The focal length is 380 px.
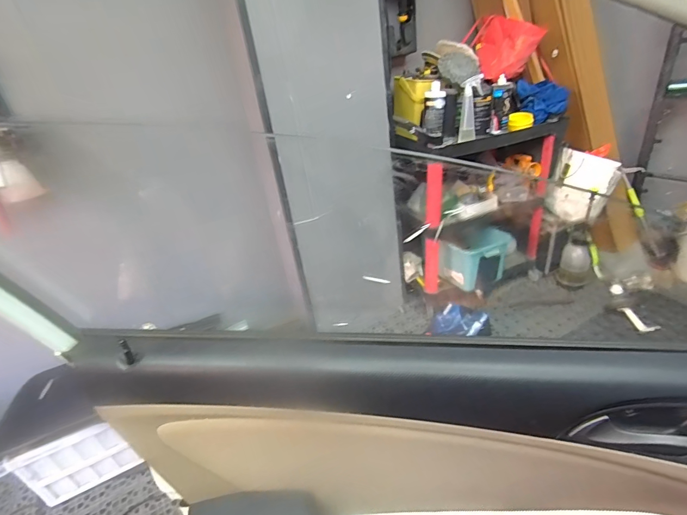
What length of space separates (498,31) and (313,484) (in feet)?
6.057

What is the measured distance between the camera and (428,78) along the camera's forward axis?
161.3 centimetres

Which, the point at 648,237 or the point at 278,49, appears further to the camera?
the point at 648,237

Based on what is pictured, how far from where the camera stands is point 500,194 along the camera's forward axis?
183.3 cm

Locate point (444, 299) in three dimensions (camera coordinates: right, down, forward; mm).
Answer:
(495, 208, 1856)

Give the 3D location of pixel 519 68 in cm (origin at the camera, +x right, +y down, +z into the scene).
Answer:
(77.8, -83.2, 168.7)

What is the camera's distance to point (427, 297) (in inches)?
74.11

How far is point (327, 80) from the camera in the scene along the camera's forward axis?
142.3 cm

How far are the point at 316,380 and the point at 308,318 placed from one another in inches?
57.32

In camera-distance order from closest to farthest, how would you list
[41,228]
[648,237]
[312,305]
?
[41,228] < [312,305] < [648,237]

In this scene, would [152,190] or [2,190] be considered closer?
[2,190]

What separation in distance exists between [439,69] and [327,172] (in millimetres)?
616

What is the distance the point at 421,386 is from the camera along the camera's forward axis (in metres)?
0.420

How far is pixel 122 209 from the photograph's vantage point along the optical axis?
5.287ft

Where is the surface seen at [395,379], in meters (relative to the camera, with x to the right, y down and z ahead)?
(0.059, 0.138, 0.427)

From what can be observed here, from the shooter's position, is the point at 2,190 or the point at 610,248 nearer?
the point at 2,190

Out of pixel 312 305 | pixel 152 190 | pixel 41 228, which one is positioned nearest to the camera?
pixel 41 228

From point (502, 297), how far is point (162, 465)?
6.923ft

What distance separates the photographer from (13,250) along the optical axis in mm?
1399

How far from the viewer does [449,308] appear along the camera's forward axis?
71.10 inches

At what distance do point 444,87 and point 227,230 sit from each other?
112.6 centimetres

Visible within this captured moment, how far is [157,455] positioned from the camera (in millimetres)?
475

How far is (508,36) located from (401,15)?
1.518ft
